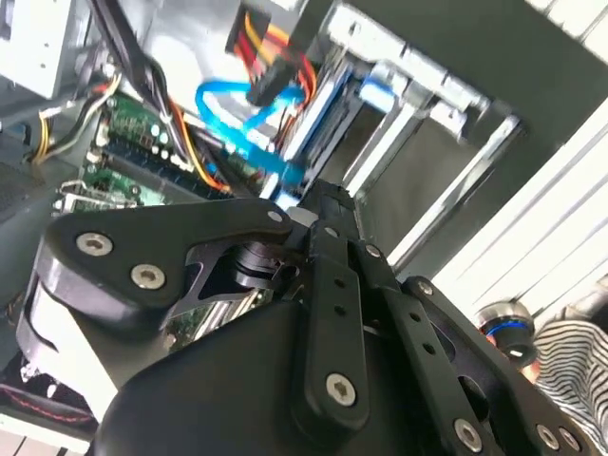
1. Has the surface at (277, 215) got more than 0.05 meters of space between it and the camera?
Yep
